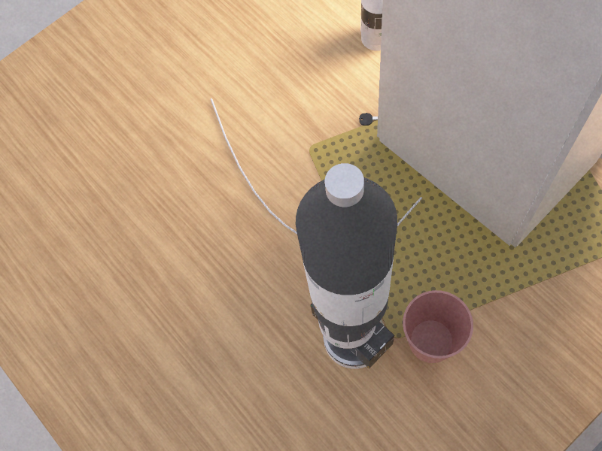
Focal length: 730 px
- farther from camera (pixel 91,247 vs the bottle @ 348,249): pixel 91,247
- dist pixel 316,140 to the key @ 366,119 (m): 0.086
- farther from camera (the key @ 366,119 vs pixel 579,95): key @ 366,119
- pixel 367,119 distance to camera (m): 1.153
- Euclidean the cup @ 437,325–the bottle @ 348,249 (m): 0.459
